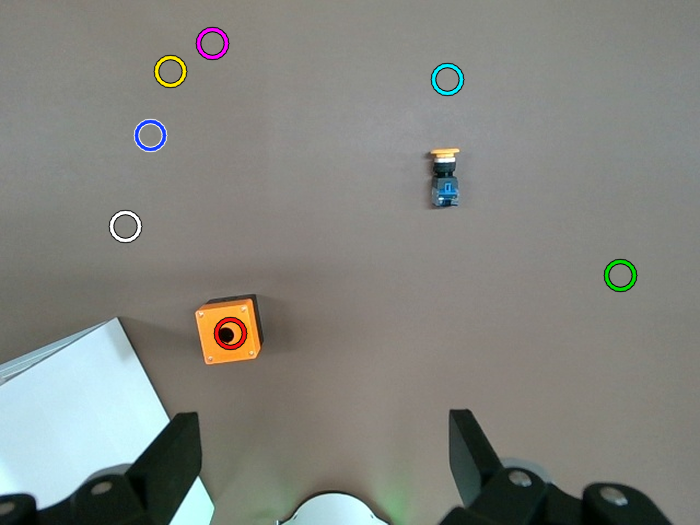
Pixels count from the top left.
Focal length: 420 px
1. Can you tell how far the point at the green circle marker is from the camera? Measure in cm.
63.5 centimeters
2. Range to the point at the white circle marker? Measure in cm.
61.0 centimeters
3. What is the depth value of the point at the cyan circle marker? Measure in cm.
58.3 centimeters
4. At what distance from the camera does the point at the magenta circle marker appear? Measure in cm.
56.9 centimeters
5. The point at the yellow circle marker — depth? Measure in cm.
57.4 centimeters
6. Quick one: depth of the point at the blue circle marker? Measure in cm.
58.8 centimeters
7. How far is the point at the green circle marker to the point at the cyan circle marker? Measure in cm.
39.0 centimeters
